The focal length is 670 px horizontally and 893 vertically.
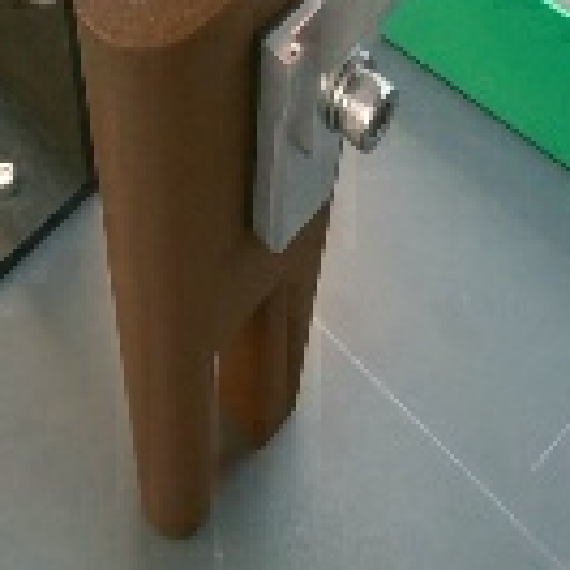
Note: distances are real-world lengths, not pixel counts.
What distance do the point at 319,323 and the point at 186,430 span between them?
95 millimetres

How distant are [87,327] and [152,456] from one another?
0.078m

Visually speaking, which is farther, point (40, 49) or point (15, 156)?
point (15, 156)

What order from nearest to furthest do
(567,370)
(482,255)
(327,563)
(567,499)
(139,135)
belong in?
1. (139,135)
2. (327,563)
3. (567,499)
4. (567,370)
5. (482,255)

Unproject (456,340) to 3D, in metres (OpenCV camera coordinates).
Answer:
(0.064, 0.016, 0.263)

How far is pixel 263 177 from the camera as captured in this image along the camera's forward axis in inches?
5.13

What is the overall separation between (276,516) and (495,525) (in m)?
0.073

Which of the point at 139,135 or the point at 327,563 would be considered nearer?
the point at 139,135

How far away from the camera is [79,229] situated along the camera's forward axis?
0.869ft

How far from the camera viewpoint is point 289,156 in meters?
0.126

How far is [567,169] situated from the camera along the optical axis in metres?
0.310

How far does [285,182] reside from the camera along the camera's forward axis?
0.130 m

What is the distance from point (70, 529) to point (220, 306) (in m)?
0.099

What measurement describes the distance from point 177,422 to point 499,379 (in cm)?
13.8

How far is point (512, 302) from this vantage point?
0.899ft

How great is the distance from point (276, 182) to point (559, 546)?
0.159 m

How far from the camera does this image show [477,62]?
312mm

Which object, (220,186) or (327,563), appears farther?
(327,563)

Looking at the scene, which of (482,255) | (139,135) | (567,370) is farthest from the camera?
(482,255)

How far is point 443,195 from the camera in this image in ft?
0.968

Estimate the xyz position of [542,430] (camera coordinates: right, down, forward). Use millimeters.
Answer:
(91, 39, 250)

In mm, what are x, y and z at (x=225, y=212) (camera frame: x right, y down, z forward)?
(-12, -11, 131)

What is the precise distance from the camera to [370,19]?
0.114 meters
